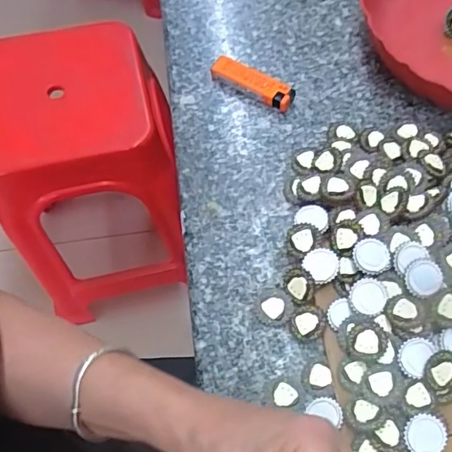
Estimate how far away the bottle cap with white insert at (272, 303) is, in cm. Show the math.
Opposite edges: (275, 287), (275, 325)
Actual size ~ 2.9 cm
Apparent size = 325 - 287 = 38 px
Focal length ~ 490 px
Depth = focal length * actual size / apparent size = 490 * 2.9 / 38 = 37.4 cm
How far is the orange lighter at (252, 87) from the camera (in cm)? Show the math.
Opposite edges: (213, 63), (292, 102)
Actual size ~ 8.1 cm
Apparent size = sqrt((292 - 213)**2 + (102 - 63)**2) = 88 px
Depth = focal length * actual size / apparent size = 490 * 8.1 / 88 = 45.1 cm
